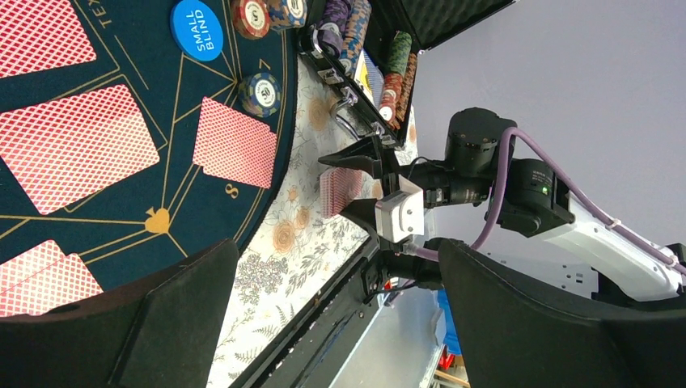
The camera sees the blue button at a depth of 30 cm.
The depth of the red chip at x=258, y=20 is 35 cm.
The lateral correction needed for the blue button is to the left.
The sideways correction needed to align the end effector with the red chip at x=258, y=20 is 9 cm left.
